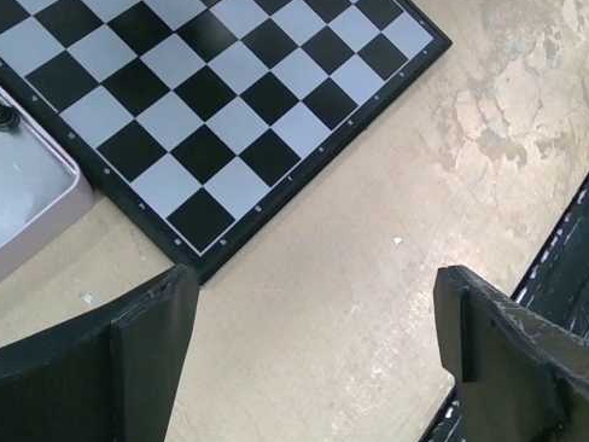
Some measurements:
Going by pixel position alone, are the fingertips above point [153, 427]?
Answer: yes
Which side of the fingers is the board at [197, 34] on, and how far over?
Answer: left 0.100 m
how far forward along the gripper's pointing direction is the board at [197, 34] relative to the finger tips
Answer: 0.249 m
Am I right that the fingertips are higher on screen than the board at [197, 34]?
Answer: no
